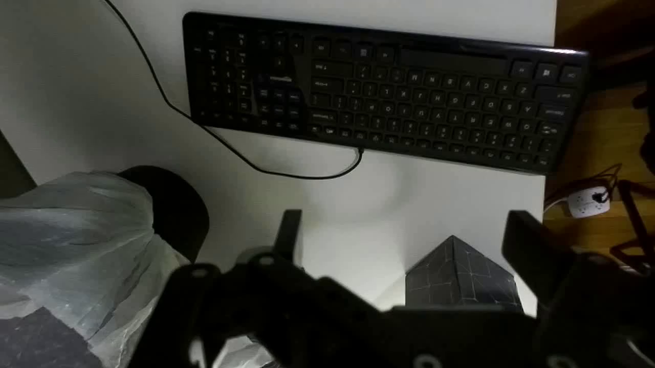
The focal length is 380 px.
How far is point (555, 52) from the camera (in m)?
0.371
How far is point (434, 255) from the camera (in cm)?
53.3
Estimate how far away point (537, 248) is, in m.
0.135
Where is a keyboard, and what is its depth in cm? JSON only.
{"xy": [378, 95], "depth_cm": 43.2}
